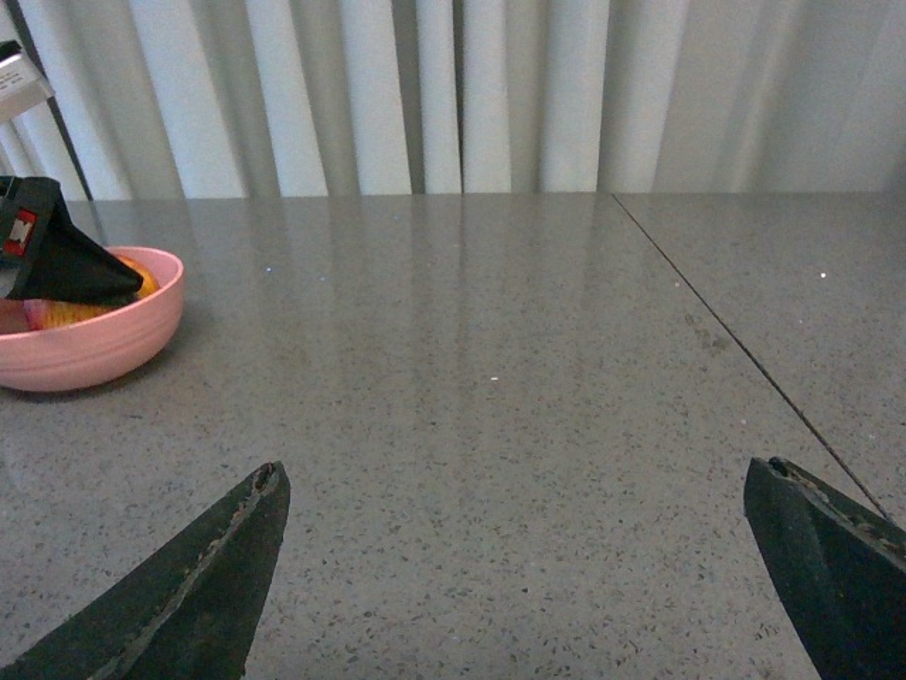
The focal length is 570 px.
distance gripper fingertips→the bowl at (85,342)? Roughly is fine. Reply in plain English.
285 mm.
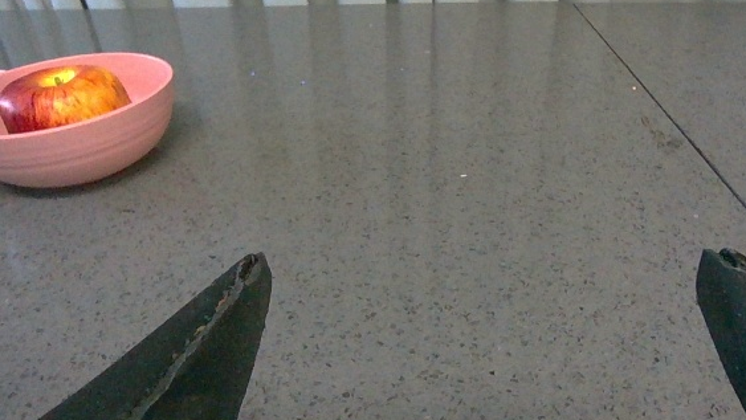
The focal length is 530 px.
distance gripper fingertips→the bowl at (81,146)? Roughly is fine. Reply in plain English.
288 mm.
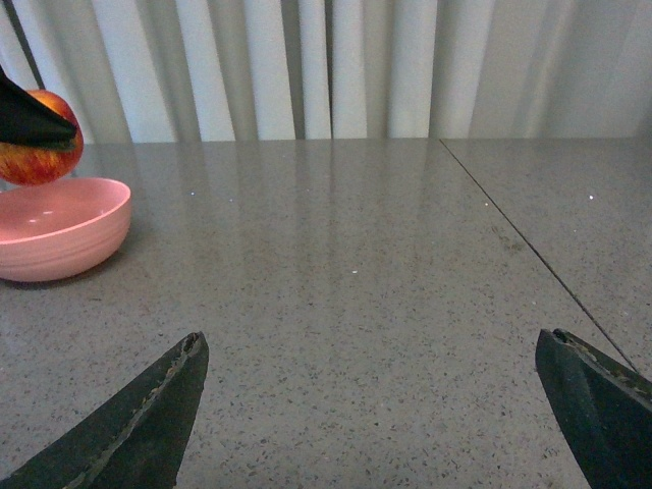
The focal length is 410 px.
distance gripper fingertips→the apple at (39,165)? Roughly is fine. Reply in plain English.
288 mm.
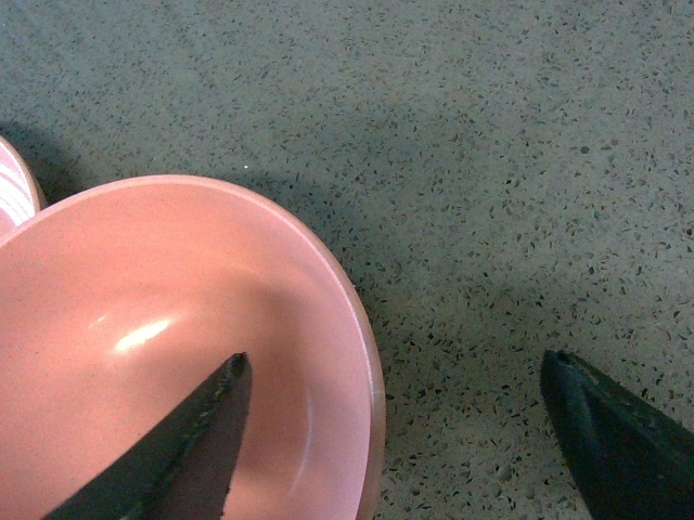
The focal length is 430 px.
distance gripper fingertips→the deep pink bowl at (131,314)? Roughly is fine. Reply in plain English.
103 mm.
